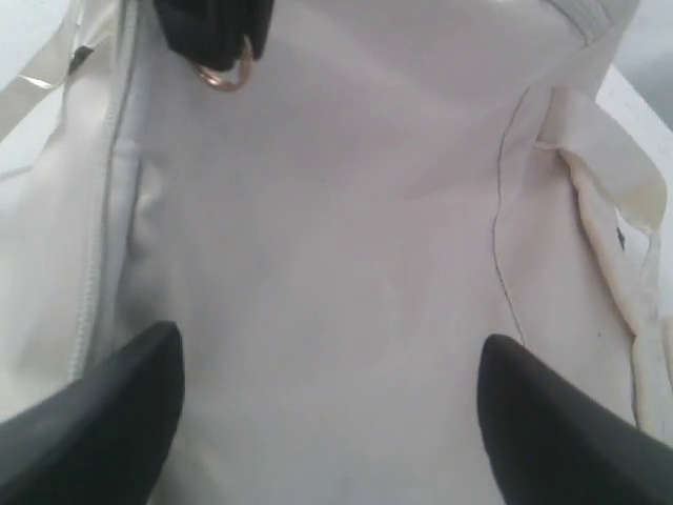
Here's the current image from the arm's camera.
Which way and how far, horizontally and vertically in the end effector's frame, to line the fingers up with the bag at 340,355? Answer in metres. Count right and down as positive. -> [0.004, 0.076]
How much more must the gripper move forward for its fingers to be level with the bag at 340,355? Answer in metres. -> 0.117
